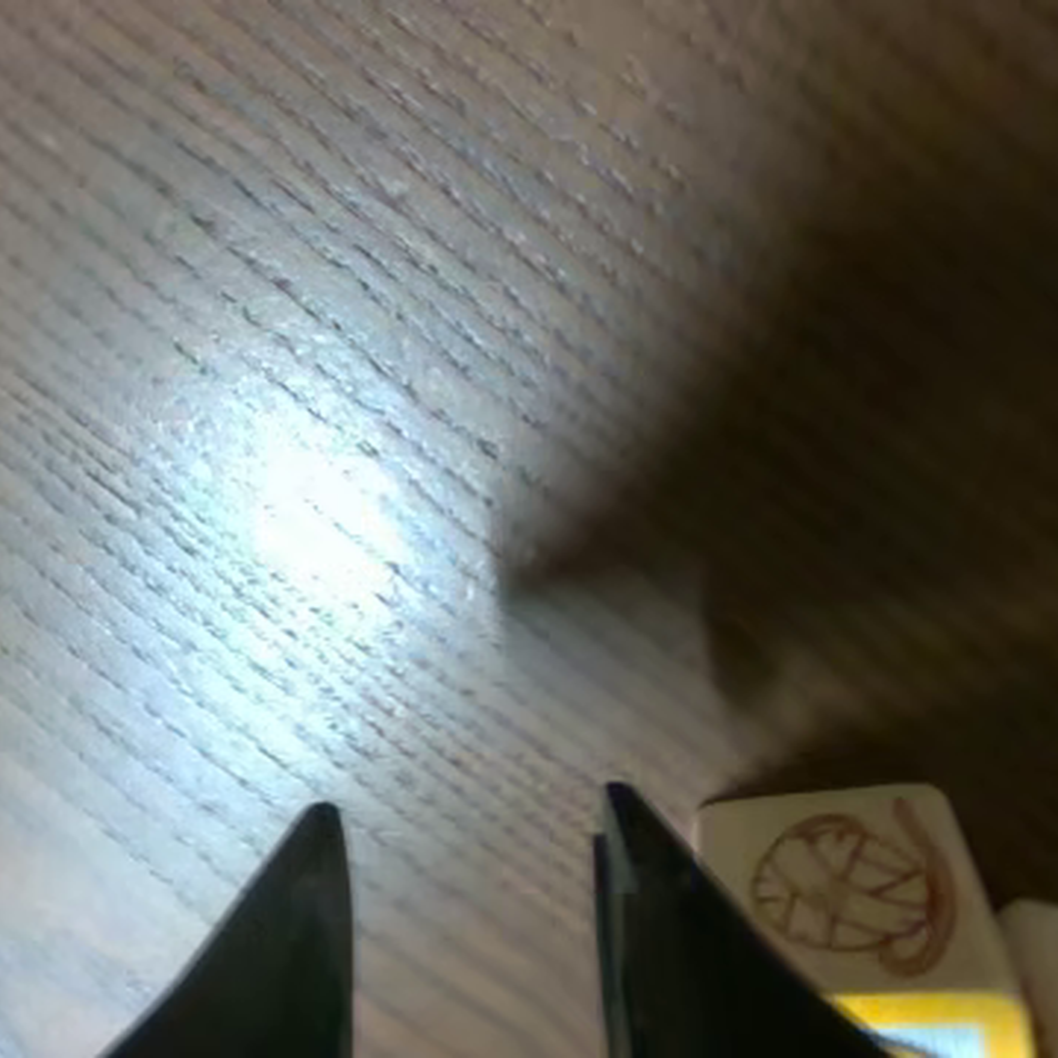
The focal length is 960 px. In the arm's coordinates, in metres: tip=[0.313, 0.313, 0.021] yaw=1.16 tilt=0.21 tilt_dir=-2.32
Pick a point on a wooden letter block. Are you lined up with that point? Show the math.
Wooden letter block: at (844, 868)
Going straight down, the gripper lands at: (493, 716)
Gap right in the image: about 0.042 m
Gap up in the image: about -0.006 m
Image right, in the arm's axes = (cos(yaw), sin(yaw)) = (cos(1.16), sin(1.16)) = (0.399, 0.917)
Image up, in the arm's axes = (-sin(yaw), cos(yaw)) = (-0.917, 0.399)
Move = gap right * image right + gap up * image up = 0.042 * (0.399, 0.917) + (-0.006) * (-0.917, 0.399) = (0.022, 0.036) m
New position = tip + move = (0.313, 0.313) + (0.022, 0.036) = (0.335, 0.349) m
Distance to move = sqrt(0.022^2 + 0.036^2) = 0.042 m
Lined up (within 0.02 m)? 0.042 >= 0.02, so no
